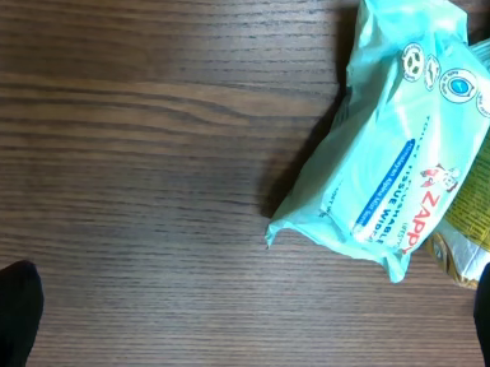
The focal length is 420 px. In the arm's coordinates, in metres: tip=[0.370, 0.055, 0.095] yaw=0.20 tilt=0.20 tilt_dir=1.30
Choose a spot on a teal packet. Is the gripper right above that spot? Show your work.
Teal packet: pixel (429, 84)
Where the gripper would land: (228, 149)
Offset right in the image ≈ 0.077 m
Offset up in the image ≈ 0.035 m
Image right, in the arm's axes = (cos(yaw), sin(yaw)) = (cos(0.20), sin(0.20)) = (0.980, 0.199)
Image up, in the arm's axes = (-sin(yaw), cos(yaw)) = (-0.199, 0.980)
Move = offset right * image right + offset up * image up = 0.077 * (0.980, 0.199) + 0.035 * (-0.199, 0.980) = (0.068, 0.050) m
New position = tip + move = (0.370, 0.055) + (0.068, 0.050) = (0.438, 0.105) m
Distance to move = sqrt(0.068^2 + 0.050^2) = 0.084 m
Lined up (within 0.02 m)? 0.084 >= 0.02, so no
